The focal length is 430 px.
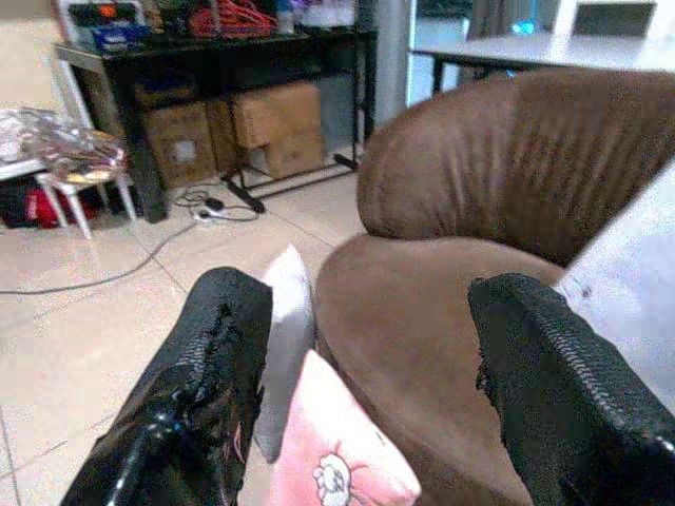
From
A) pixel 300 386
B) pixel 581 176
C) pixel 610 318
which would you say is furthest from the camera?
pixel 581 176

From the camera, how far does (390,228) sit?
1.005 m

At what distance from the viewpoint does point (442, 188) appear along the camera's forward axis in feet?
3.203

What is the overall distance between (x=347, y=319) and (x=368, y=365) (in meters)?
0.104

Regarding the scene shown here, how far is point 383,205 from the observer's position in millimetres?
980

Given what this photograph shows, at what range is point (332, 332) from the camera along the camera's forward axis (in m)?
0.776

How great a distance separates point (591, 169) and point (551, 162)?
77mm

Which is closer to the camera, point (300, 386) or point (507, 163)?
point (300, 386)

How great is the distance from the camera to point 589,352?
66 millimetres

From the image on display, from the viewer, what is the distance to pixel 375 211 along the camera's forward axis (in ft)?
3.262

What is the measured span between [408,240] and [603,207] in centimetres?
40.2

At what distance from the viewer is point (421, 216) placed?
996 millimetres

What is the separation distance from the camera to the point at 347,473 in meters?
0.578

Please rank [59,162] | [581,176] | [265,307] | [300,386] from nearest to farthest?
[265,307] → [300,386] → [581,176] → [59,162]

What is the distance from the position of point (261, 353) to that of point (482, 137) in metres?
0.968

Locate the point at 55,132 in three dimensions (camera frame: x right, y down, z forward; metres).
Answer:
(-1.102, -0.454, 1.640)

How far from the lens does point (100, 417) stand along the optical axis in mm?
1079

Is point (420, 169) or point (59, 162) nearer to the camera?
point (420, 169)

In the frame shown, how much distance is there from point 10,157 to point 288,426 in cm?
194.5

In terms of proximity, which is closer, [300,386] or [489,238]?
[300,386]

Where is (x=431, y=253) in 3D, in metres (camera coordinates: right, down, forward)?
(0.202, 0.009, 0.939)

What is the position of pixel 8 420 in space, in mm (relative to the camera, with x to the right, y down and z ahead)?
(-843, 434, 1084)

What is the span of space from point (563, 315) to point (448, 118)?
953mm
